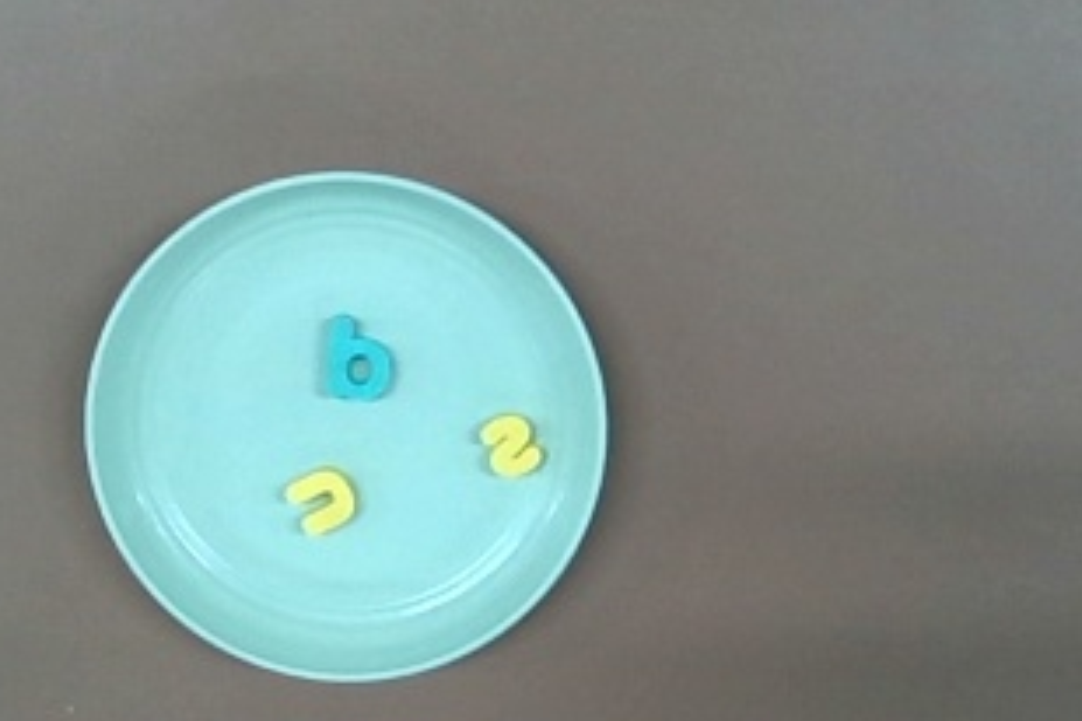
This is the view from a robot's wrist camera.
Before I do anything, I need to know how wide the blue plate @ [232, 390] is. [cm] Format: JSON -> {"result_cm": 19.8}
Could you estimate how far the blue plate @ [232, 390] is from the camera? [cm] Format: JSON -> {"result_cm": 53.3}
